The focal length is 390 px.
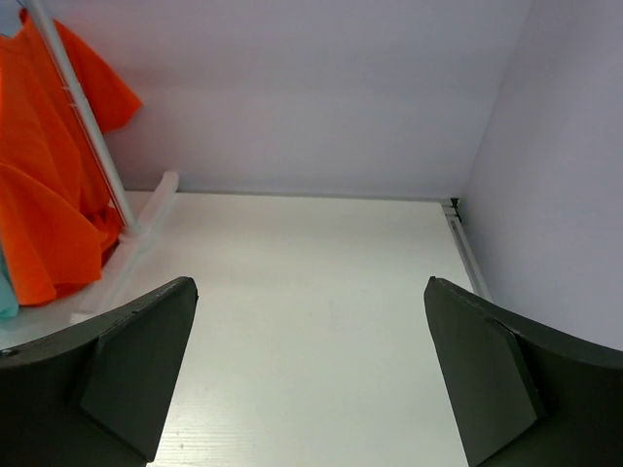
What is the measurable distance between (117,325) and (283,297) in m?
0.494

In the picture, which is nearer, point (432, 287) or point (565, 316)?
point (432, 287)

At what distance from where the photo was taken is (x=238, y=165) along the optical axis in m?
0.776

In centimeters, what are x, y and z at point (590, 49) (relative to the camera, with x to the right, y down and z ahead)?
(32.9, -21.3, 44.1)

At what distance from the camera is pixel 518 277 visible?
0.568m

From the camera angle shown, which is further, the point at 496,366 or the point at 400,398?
the point at 400,398

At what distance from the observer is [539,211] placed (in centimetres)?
52.4

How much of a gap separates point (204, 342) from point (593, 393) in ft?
1.688

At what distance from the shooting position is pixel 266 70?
64.9 centimetres

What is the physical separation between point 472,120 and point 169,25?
1.772ft

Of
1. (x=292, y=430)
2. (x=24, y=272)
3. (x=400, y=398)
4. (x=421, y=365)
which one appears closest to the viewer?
(x=24, y=272)

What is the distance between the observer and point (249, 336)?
20.98 inches

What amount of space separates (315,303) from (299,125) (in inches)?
13.19

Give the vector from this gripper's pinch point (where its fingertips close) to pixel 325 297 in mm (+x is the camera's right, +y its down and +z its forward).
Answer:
(27, 79, 437)

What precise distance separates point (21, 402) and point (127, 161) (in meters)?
0.807

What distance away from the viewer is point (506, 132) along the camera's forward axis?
62.1 centimetres

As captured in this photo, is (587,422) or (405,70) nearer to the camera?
(587,422)

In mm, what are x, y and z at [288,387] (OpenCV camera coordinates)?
(-24, 195, 479)

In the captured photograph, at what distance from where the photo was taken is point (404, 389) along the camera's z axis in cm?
48.0

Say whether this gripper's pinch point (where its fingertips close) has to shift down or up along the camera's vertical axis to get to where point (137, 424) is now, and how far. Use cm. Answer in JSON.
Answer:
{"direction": "down", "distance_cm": 3.1}

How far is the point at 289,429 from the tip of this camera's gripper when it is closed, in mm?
360

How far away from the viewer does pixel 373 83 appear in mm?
655

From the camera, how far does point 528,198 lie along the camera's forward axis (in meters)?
0.552

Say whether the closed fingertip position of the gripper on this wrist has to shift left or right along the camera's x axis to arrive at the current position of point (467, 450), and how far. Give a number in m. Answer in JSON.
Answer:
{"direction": "right", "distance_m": 0.047}

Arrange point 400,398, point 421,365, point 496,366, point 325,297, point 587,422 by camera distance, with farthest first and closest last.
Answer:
point 325,297, point 421,365, point 400,398, point 496,366, point 587,422

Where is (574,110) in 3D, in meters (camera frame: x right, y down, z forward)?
(0.326, -0.149, 0.463)

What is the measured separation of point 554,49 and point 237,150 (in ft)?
1.762
